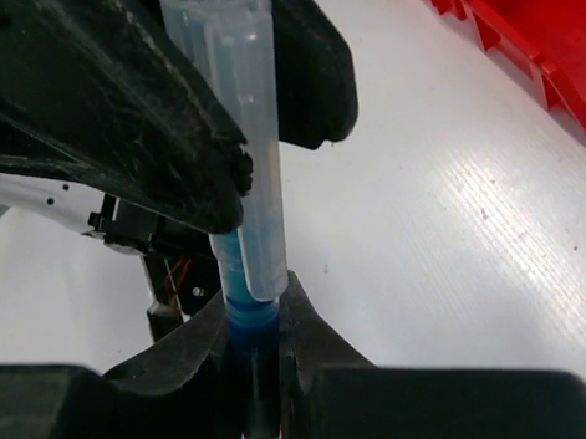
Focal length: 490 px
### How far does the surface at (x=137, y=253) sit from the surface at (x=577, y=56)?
0.461 m

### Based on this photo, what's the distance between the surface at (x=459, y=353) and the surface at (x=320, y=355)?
0.369 m

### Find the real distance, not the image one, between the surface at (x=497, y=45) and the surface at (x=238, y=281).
0.473 m

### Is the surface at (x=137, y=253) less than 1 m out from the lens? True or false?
true

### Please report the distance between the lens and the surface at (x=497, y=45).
0.470 m

